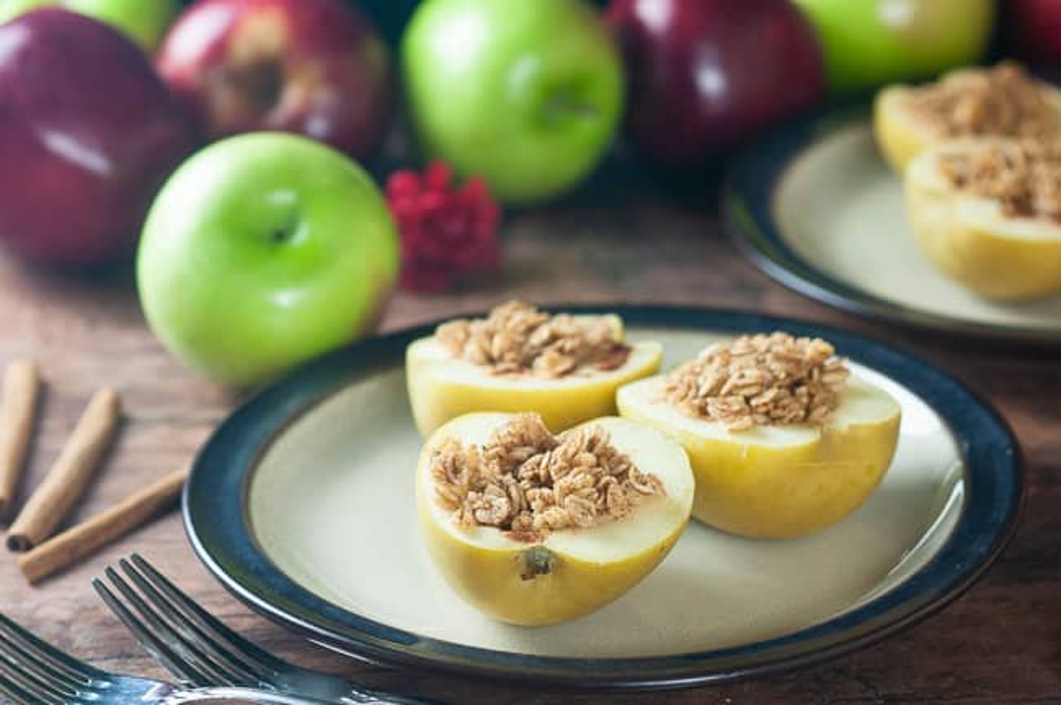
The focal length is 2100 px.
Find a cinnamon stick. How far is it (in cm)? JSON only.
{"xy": [102, 529], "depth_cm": 59.8}
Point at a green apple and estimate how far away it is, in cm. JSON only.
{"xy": [265, 257], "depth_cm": 65.7}
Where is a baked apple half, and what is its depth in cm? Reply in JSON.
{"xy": [550, 511], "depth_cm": 51.7}
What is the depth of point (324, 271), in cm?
66.4
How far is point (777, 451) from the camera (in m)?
0.547
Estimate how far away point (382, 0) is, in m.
0.889
